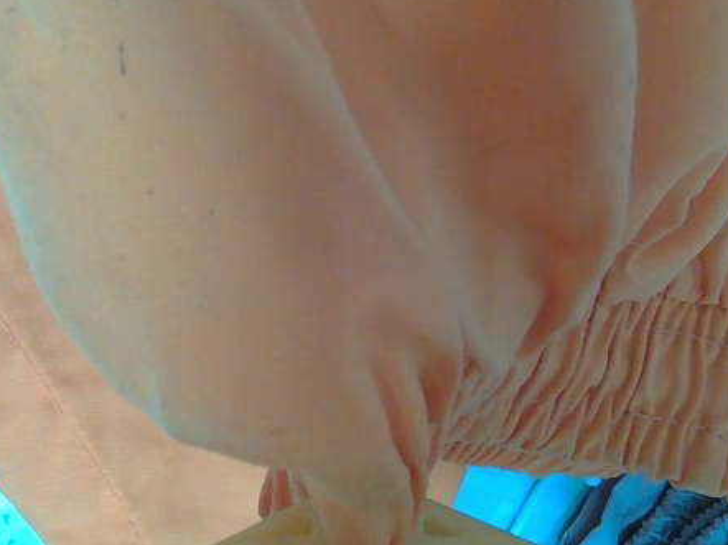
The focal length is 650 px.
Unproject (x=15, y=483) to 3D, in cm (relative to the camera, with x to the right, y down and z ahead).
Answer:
(-8.4, 5.1, 15.3)

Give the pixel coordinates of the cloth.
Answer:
[320, 183]

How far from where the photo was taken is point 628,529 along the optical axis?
24.8 cm

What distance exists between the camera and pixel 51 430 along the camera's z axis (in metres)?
0.152

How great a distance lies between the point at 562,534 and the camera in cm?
24.5

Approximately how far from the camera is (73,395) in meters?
0.152

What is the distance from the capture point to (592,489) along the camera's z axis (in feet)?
0.808

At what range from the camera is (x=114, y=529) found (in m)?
0.163

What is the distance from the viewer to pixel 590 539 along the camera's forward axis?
24.0 cm

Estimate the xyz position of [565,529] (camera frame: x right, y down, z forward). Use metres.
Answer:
(0.077, 0.098, 0.245)

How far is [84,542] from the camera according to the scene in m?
0.161
